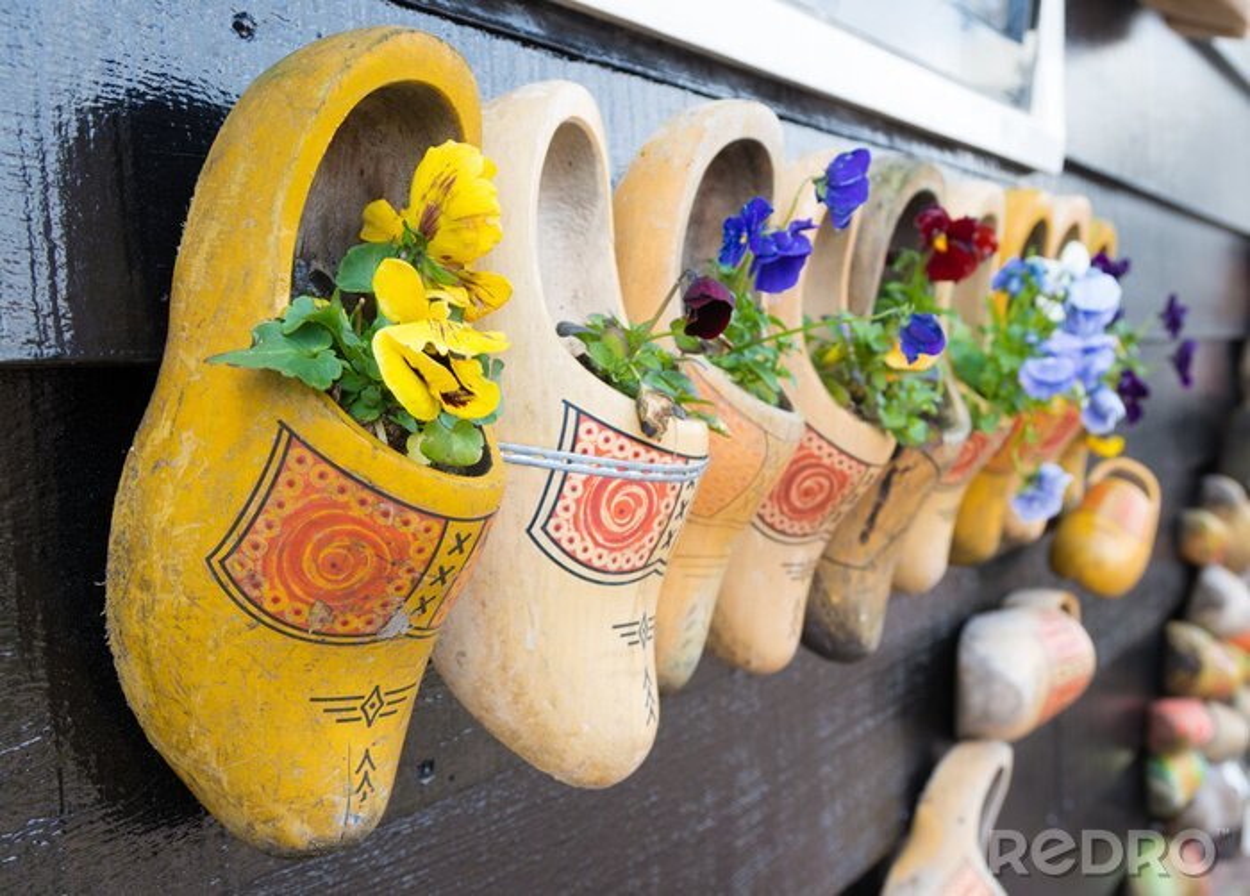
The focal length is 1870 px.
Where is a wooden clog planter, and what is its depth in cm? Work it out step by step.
Pixel: (286, 479)
Edge pixels: (258, 843), (322, 43)
Size in pixels = sqrt((322 - 258)^2 + (843 - 43)^2) = 803 px
Real size: about 28.6 cm
Depth = focal length * real size / size in pixels = 1870 * 28.6 / 803 = 66.6 cm
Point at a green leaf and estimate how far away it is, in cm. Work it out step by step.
Pixel: (290, 354)
Edge pixels: (213, 356), (341, 361)
Size in pixels = sqrt((341 - 213)^2 + (361 - 356)^2) = 128 px
Real size: about 4.4 cm
Depth = focal length * real size / size in pixels = 1870 * 4.4 / 128 = 64.3 cm
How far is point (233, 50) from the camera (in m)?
0.764
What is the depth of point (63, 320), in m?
0.697
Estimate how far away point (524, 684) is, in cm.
77.3
